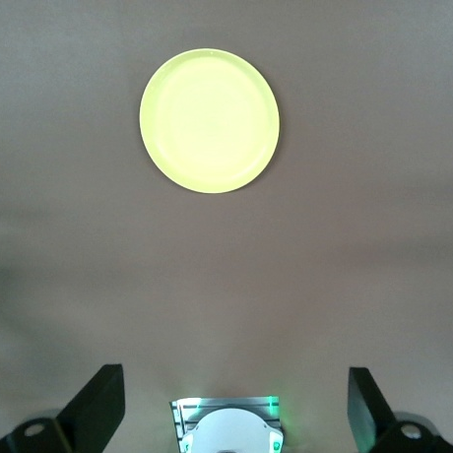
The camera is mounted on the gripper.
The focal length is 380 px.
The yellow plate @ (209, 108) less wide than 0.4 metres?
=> yes
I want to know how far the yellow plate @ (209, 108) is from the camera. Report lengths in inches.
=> about 20.1 inches
